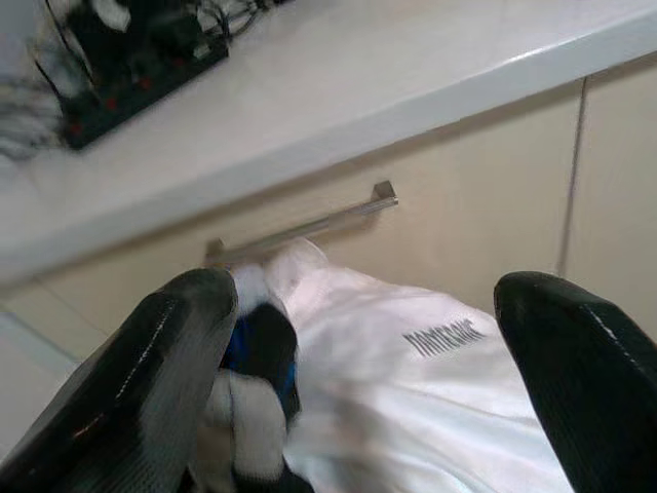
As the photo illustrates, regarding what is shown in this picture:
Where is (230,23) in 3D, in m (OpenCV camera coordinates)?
(-0.130, -0.285, 0.530)

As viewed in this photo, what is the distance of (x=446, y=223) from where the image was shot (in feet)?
1.446

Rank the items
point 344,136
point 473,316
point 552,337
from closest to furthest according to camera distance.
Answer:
1. point 552,337
2. point 473,316
3. point 344,136

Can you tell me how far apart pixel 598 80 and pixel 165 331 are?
1.272 feet

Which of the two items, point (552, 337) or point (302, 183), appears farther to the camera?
point (302, 183)

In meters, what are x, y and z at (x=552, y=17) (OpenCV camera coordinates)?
(0.177, -0.184, 0.334)

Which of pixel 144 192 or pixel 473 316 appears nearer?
pixel 473 316

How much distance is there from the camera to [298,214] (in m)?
0.404

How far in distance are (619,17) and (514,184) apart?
153 mm

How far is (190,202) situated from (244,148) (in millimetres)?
73

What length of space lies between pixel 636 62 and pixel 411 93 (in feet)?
0.582

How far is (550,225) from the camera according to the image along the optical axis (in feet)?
1.511

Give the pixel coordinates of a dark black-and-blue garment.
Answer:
[262, 349]

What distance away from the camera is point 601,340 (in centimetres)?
6.7

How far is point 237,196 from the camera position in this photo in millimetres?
377

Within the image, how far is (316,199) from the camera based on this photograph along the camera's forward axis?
0.395 metres

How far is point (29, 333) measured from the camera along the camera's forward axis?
0.405 meters

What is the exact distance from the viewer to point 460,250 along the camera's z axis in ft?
1.563
